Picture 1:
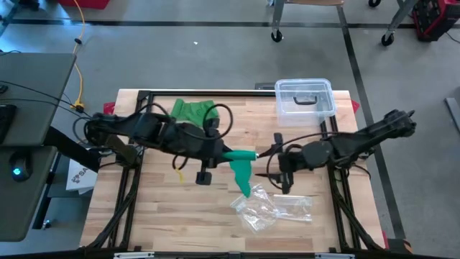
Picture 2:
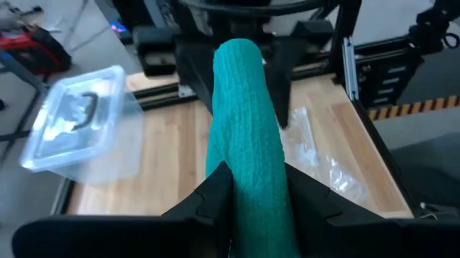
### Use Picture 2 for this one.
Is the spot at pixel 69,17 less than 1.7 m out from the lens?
no

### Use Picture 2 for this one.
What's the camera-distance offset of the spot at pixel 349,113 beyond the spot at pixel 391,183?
0.112 m

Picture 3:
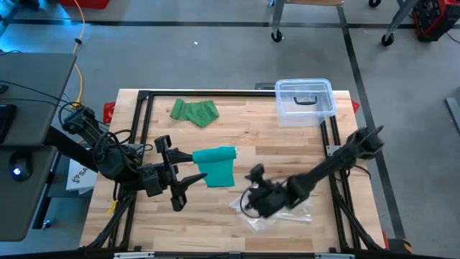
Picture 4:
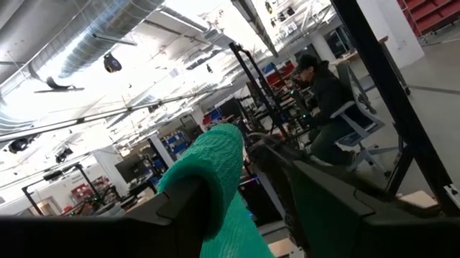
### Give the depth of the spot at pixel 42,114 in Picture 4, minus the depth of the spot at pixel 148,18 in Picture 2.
1.269 m

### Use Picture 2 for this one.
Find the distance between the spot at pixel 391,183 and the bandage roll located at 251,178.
0.501 m

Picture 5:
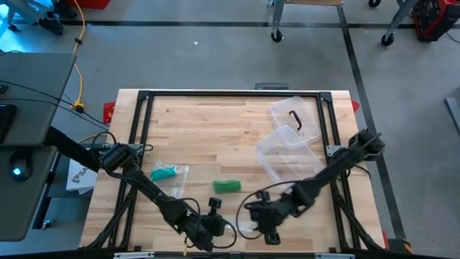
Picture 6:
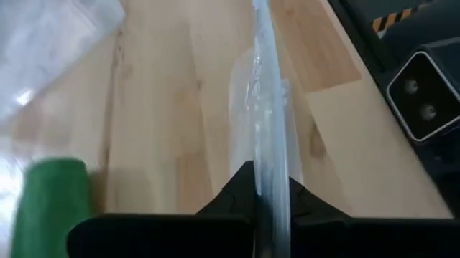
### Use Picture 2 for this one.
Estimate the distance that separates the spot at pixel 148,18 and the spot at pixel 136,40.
2.246 m

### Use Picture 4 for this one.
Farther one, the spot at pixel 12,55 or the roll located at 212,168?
the spot at pixel 12,55

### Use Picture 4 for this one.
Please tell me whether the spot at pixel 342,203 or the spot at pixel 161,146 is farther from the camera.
the spot at pixel 161,146

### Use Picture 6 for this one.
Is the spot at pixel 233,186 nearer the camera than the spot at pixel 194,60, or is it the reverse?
the spot at pixel 233,186

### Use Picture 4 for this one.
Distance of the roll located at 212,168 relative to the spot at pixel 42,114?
4.299 m

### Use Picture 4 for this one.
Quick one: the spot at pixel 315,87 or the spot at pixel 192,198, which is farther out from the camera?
the spot at pixel 315,87

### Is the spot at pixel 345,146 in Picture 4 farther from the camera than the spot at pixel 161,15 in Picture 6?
yes

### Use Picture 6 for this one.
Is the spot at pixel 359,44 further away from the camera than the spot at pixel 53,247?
yes

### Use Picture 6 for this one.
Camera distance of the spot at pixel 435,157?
0.145 m

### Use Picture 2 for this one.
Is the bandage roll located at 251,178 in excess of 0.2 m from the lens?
no

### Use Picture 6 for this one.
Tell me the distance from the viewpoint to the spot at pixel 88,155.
0.214 m

